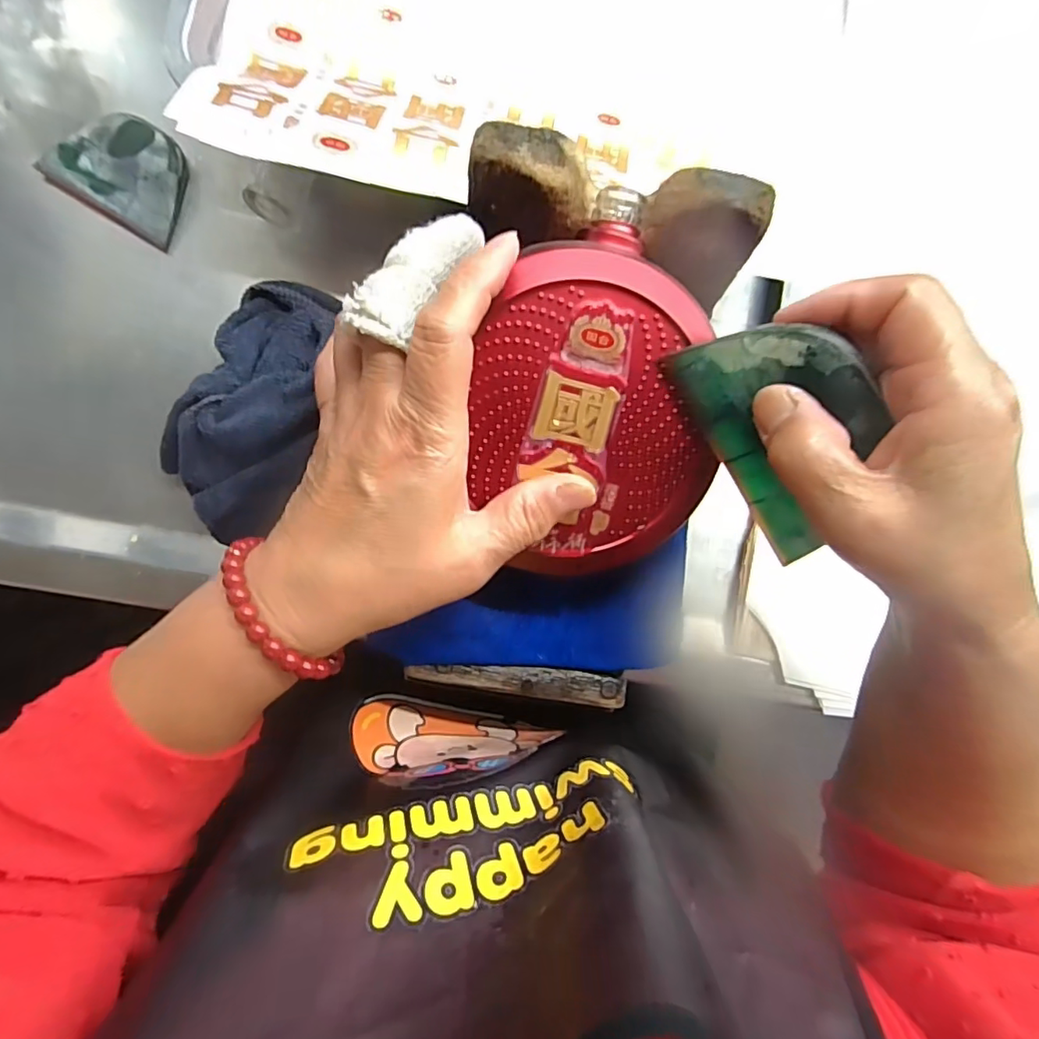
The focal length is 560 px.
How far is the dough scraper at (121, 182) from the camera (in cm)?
32.8
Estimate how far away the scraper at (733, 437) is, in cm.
20.8
